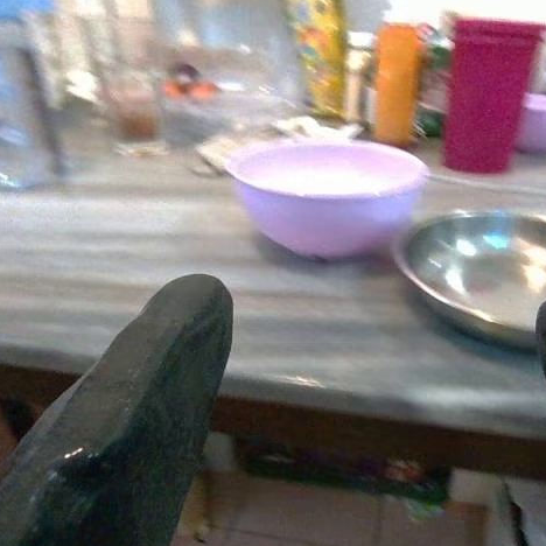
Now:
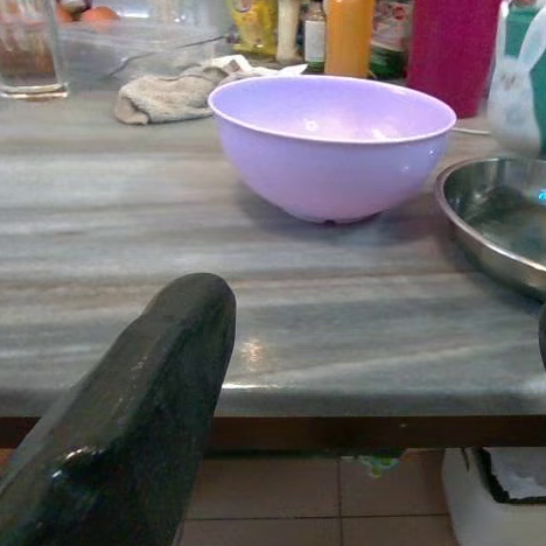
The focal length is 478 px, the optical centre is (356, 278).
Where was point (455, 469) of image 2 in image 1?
[493, 525]
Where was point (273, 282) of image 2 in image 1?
[255, 300]
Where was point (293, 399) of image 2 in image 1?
[236, 382]
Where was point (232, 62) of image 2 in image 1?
[298, 125]
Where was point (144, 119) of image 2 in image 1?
[211, 171]
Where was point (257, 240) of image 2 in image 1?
[257, 268]
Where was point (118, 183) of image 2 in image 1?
[175, 220]
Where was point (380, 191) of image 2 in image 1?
[348, 235]
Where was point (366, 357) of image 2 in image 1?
[299, 359]
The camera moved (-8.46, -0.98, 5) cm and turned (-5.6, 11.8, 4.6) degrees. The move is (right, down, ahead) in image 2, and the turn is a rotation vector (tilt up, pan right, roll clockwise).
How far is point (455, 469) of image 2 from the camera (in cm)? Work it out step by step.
Same point in image 1: (493, 525)
Lens distortion: small
Corrected for the turn = (493, 525) rotated by (5.6, -11.8, -4.6) degrees = (403, 453)
Parallax in x = 403 - 455 = -52 px
Pixels from centre = 403 - 356 = 47 px
Depth = (focal length × move right - pixels from centre × move ahead) / parallax = (478 × (-8.46) - 47 × 5) / (-52) = (-4043.88 - 235) / (-52) = -4278.88 / (-52) = 82.3 cm
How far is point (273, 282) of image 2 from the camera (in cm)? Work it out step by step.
Same point in image 1: (255, 300)
Lens distortion: small
Corrected for the turn = (255, 300) rotated by (5.6, -11.8, -4.6) degrees = (146, 266)
Parallax in x = 146 - 273 = -127 px
Pixels from centre = 146 - 356 = -210 px
Depth = (focal length × move right - pixels from centre × move ahead) / parallax = (478 × (-8.46) - (-210) × 5) / (-127) = (-4043.88 - (-1050)) / (-127) = -2993.88 / (-127) = 23.6 cm
